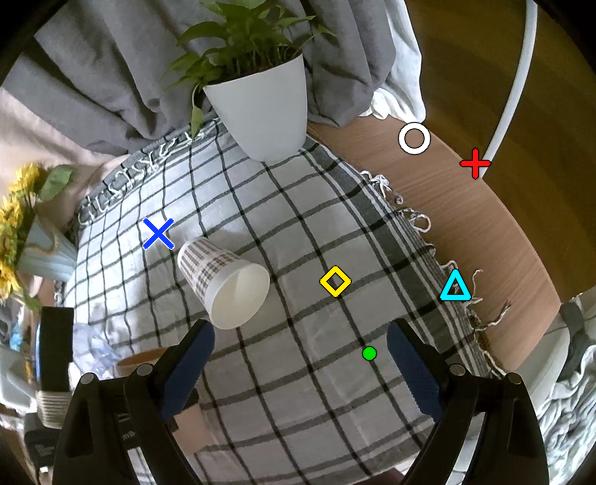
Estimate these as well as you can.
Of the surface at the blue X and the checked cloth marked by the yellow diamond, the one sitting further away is the surface at the blue X.
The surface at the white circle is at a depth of 33.9 cm.
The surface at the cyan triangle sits 20.5 cm from the camera.
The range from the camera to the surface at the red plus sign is 28.1 cm.
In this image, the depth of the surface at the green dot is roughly 20.1 cm.
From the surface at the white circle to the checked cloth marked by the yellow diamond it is 29.4 cm.
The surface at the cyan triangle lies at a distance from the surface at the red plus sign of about 22.6 cm.
